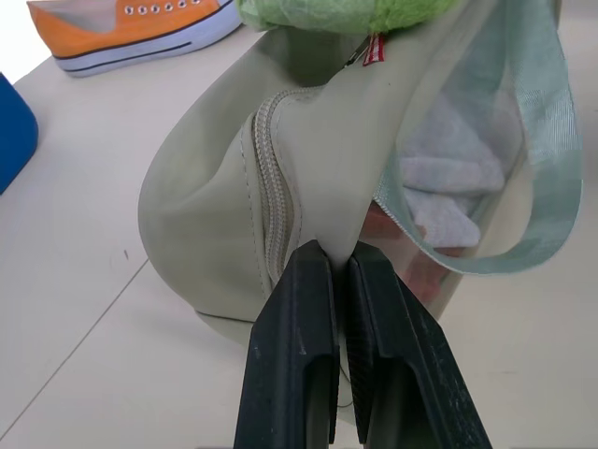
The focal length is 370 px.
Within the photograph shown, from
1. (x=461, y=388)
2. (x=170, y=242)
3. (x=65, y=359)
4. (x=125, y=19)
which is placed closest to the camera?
(x=461, y=388)

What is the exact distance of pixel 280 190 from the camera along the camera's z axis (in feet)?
0.326

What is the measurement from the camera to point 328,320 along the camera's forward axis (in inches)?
2.49

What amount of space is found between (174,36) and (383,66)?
15.65 inches

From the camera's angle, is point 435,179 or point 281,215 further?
point 435,179

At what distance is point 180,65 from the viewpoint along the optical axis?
42.1cm

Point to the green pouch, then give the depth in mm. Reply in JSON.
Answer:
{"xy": [215, 214], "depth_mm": 110}

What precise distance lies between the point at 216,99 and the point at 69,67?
1.419ft

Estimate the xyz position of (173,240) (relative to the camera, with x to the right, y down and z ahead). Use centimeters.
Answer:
(-4.0, 0.5, 11.9)

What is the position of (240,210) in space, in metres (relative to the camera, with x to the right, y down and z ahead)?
(-0.017, -0.005, 0.107)

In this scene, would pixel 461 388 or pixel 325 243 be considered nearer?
pixel 461 388

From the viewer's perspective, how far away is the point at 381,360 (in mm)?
60

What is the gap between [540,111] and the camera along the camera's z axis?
0.185m

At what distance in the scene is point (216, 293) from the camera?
0.132m

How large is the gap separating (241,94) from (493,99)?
0.142 m

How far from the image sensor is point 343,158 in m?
0.089

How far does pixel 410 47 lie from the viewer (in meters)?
0.100

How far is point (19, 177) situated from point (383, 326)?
0.434 m
